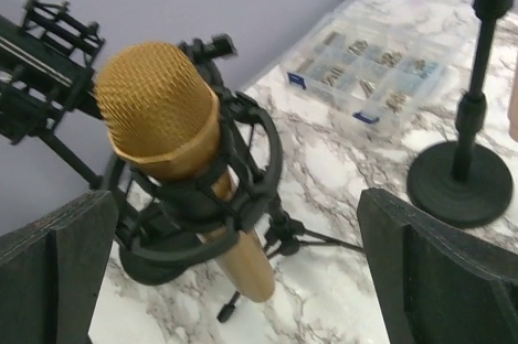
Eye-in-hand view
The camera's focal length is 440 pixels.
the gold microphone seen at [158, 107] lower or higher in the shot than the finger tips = Higher.
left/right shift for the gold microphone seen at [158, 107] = Left by 0.030 m.
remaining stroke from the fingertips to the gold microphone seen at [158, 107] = 0.036 m.
